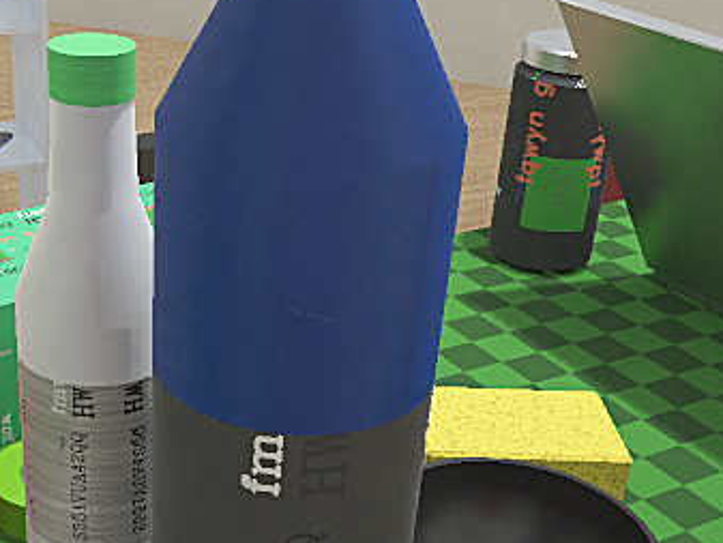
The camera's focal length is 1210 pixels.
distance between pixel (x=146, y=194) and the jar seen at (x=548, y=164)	0.262m.
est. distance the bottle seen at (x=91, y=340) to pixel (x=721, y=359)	0.447m.
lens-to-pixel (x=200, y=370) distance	0.339m.
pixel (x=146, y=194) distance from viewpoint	0.698m.
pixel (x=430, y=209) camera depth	0.327m.
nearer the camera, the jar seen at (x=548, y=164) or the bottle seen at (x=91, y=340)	The bottle.
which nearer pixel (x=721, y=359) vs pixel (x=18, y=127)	Pixel (x=721, y=359).
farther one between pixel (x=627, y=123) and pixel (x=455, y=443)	Pixel (x=627, y=123).
